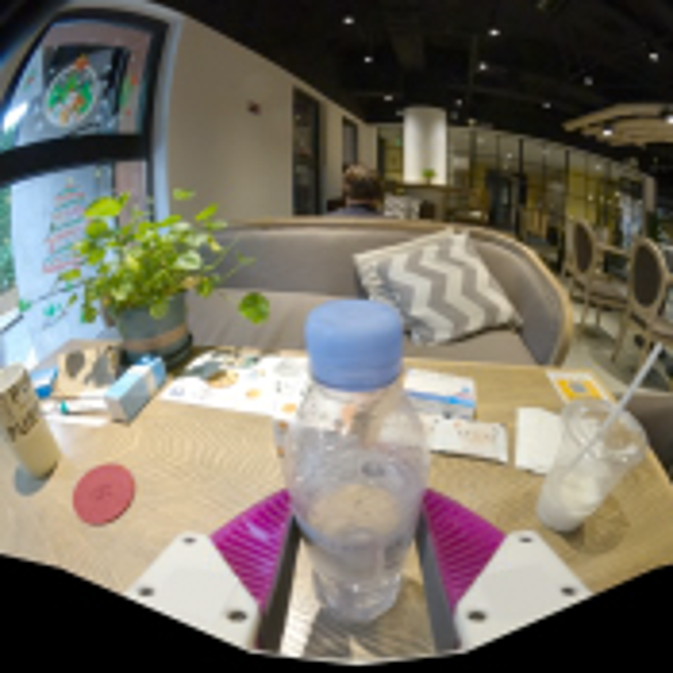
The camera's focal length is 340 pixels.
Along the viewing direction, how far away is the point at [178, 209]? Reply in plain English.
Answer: The camera is separated from the point at [178, 209] by 1719 millimeters.
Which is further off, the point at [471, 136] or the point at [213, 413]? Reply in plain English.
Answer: Of the two, the point at [471, 136] and the point at [213, 413], the farther is the point at [471, 136].
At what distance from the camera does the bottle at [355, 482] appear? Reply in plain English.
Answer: In camera coordinates, the bottle at [355, 482] has a depth of 91 millimeters.
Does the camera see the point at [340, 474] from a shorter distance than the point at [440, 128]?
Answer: yes
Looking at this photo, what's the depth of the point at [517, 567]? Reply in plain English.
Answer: Along the camera's viewing axis, the point at [517, 567] is 68 millimeters out.
